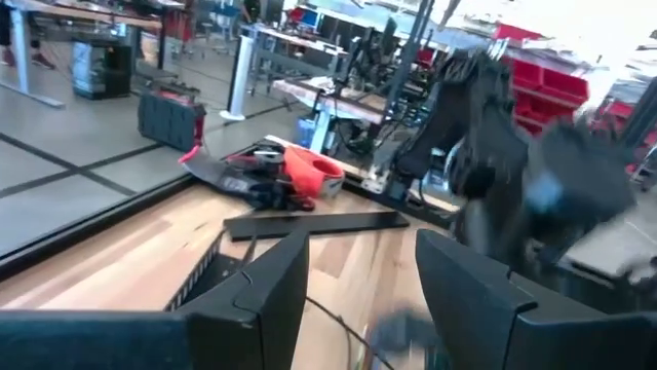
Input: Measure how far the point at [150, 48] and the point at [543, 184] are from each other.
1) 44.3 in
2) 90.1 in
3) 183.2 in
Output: 3)
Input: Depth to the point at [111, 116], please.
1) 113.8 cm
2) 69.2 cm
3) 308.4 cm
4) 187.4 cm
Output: 3)
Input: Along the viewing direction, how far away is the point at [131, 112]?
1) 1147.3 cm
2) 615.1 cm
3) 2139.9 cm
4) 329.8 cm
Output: 4)
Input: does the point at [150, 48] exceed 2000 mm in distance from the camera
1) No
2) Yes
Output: 2)
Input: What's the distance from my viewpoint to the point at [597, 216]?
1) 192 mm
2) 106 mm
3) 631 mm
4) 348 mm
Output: 1)
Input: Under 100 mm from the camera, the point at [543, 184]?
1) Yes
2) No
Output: 2)
